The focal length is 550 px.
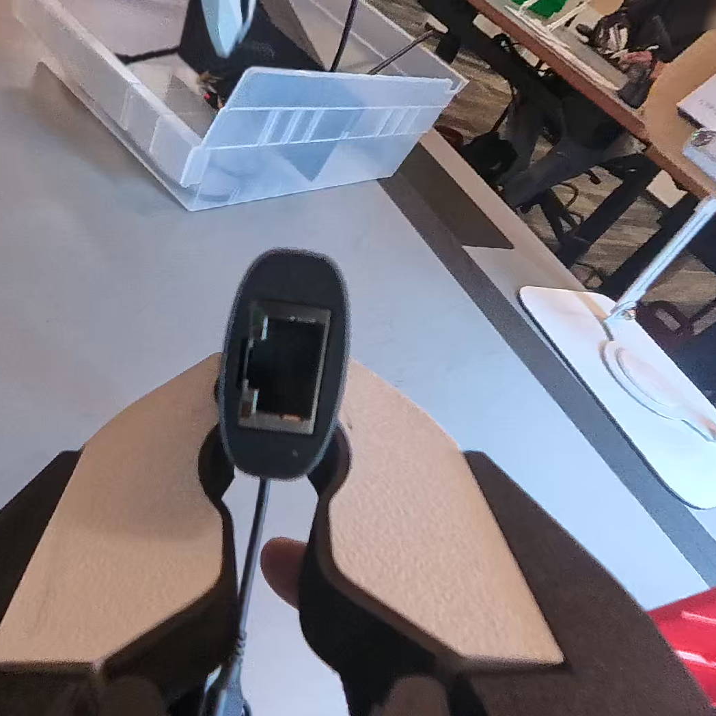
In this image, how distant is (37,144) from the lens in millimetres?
331

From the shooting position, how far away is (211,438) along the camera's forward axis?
9.4 cm

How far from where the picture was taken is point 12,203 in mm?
284

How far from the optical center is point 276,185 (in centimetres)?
41.8

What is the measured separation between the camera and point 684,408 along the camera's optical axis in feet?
1.678

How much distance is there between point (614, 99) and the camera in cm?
165.7

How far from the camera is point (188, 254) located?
13.14 inches

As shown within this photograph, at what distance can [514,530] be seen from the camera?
8.3 centimetres

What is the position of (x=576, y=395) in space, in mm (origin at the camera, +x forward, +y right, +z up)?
(454, 161, -31)

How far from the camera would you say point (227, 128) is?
32.1cm

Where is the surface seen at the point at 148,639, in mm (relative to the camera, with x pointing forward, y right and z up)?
(60, -25, -33)

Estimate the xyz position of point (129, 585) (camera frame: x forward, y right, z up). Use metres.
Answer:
(0.066, -0.030, -0.030)
